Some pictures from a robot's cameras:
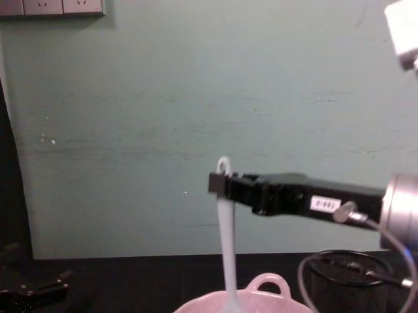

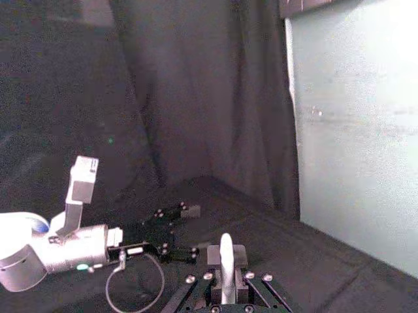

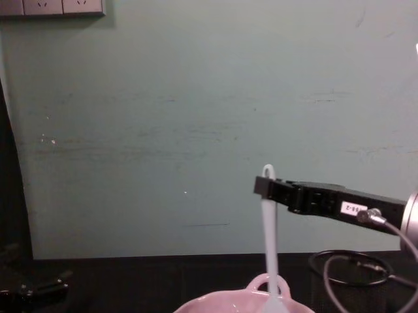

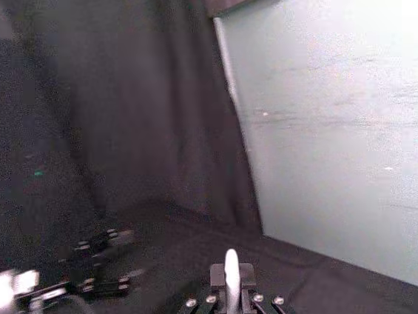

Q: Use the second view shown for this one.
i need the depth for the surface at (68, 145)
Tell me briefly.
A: 715 mm or so.
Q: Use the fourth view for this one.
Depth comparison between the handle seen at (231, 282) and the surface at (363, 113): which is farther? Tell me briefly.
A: The surface at (363, 113).
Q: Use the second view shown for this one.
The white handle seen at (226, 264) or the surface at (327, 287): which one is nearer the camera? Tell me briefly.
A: The white handle seen at (226, 264) is in front.
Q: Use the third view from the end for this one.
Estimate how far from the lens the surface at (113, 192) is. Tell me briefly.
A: Maybe 809 mm.
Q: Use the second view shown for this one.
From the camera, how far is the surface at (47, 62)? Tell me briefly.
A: Estimated at 644 mm.
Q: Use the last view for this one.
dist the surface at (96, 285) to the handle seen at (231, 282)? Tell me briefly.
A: The distance is about 282 mm.
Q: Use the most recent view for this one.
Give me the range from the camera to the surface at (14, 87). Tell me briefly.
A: 678 mm.
